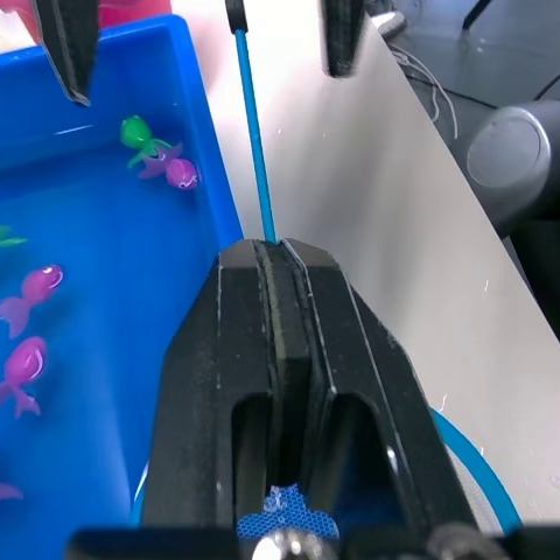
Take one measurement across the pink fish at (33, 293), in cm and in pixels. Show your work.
Real span ≈ 3.7 cm
Endpoints: (7, 320), (60, 267)
Span in the image = √((60 - 7)² + (320 - 267)²) = 75 px
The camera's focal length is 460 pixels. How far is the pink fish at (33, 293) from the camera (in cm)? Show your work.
Depth = focal length · real span / span in the image = 460 · 3.7 / 75 = 22.7 cm
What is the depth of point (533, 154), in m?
0.351
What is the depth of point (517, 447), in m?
0.208
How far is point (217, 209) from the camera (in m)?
0.207
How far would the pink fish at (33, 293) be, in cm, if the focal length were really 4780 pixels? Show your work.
Depth = focal length · real span / span in the image = 4780 · 3.7 / 75 = 235.8 cm
